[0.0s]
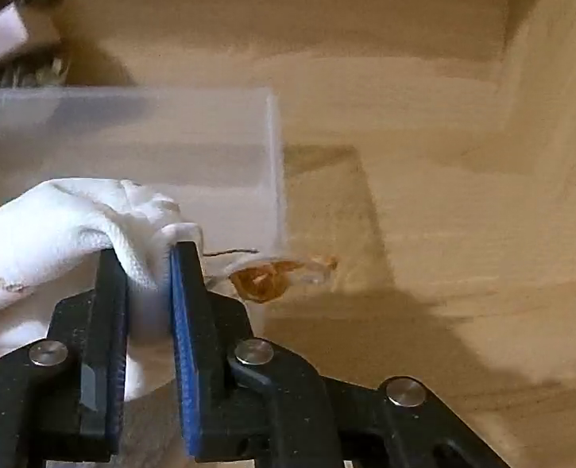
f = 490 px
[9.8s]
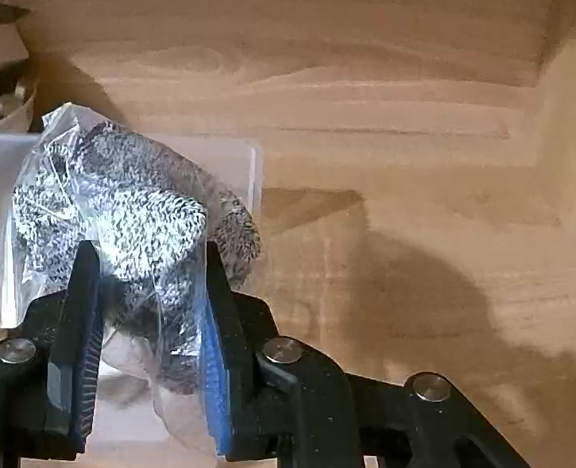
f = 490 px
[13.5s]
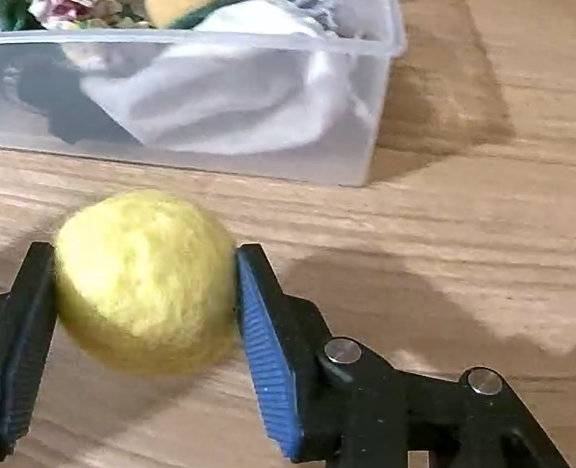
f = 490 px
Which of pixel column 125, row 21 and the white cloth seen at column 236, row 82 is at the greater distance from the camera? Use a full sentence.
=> Of the pair pixel column 125, row 21 and the white cloth seen at column 236, row 82, the one farther out is pixel column 125, row 21.
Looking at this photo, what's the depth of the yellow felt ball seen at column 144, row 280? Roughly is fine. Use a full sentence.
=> Along the camera's viewing axis, the yellow felt ball seen at column 144, row 280 is 10 cm out.
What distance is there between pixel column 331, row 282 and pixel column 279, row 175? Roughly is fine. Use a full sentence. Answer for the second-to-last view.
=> Between pixel column 331, row 282 and pixel column 279, row 175, the distance is 10 cm.
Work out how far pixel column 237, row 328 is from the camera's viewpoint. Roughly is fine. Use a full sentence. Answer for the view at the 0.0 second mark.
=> Measured from the camera, pixel column 237, row 328 is 9 cm away.
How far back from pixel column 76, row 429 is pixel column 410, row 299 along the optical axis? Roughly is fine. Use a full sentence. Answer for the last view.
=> The front-to-back separation from pixel column 76, row 429 back to pixel column 410, row 299 is 3 cm.
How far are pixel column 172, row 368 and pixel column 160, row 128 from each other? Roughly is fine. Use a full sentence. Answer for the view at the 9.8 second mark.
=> From pixel column 172, row 368 to pixel column 160, row 128 it is 32 cm.
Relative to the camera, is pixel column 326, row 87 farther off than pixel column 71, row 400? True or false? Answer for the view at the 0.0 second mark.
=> True.
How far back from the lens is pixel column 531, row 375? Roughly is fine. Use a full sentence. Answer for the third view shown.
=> From where the picture was taken, pixel column 531, row 375 is about 16 cm away.
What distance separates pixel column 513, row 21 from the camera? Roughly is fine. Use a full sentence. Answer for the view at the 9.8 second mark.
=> Pixel column 513, row 21 appears at a camera distance of 33 cm.
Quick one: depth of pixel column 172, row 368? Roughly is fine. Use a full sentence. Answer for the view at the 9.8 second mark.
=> Seen from the camera, pixel column 172, row 368 lies at a depth of 12 cm.
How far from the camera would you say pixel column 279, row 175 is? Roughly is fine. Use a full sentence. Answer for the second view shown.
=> The camera is separated from pixel column 279, row 175 by 36 cm.
